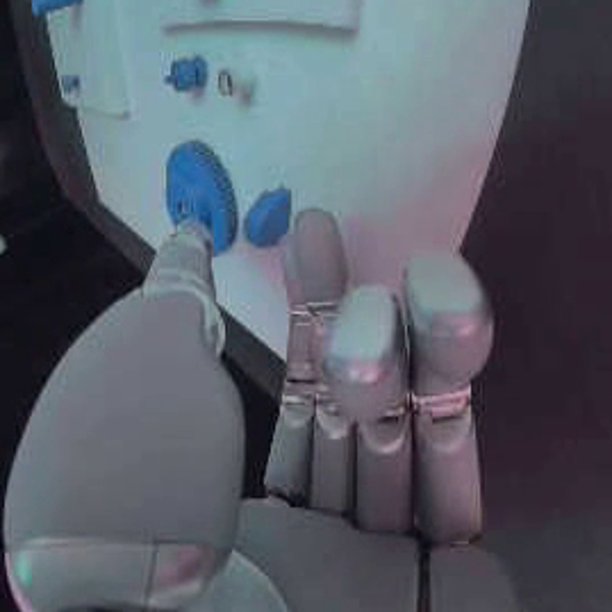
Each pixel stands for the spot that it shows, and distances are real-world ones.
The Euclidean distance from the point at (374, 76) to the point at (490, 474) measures 0.159 m.
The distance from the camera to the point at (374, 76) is 0.093 m.
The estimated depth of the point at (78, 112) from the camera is 0.237 m.
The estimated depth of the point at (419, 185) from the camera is 0.103 m.
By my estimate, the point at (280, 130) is 0.126 m from the camera.
